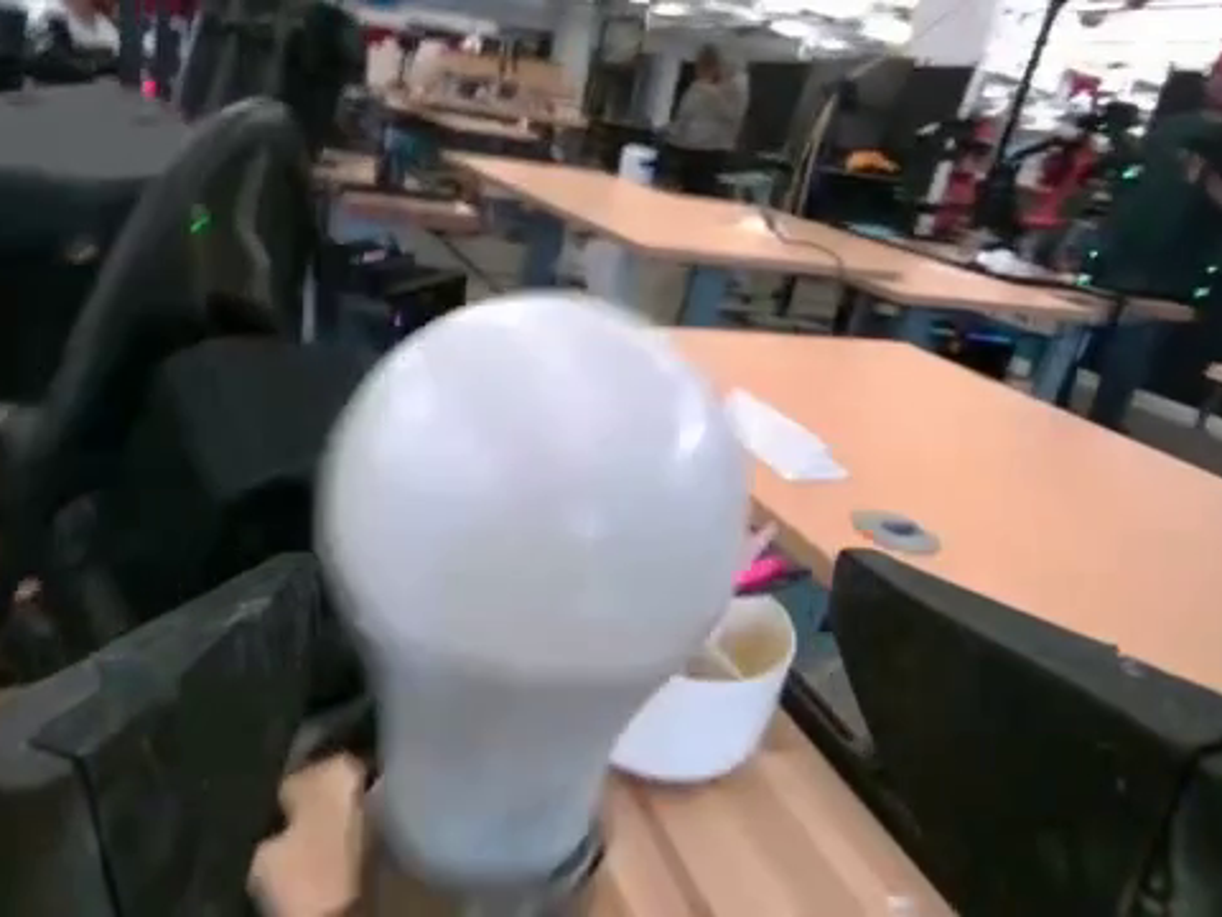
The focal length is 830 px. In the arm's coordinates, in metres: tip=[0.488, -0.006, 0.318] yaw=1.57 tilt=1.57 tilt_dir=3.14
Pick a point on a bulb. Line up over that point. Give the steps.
Bulb: pixel (533, 480)
Going straight down, the gripper lands at: (579, 602)
Offset right in the picture ≈ -0.008 m
Offset up in the picture ≈ -0.002 m
Picture right, in the arm's axes = (cos(yaw), sin(yaw)) = (cos(1.57), sin(1.57)) = (0.001, 1.000)
Picture up, in the arm's axes = (-sin(yaw), cos(yaw)) = (-1.000, 0.001)
Move = offset right · picture right + offset up · picture up = -0.008 · (0.001, 1.000) + (-0.002) · (-1.000, 0.001) = (0.002, -0.008) m
Target = tip + move = (0.488, -0.006) + (0.002, -0.008) = (0.490, -0.014) m
Length of the move = √(0.002² + (-0.008)²) = 0.008 m
Lined up to begin with (within 0.02 m)? 0.008 < 0.02, so yes
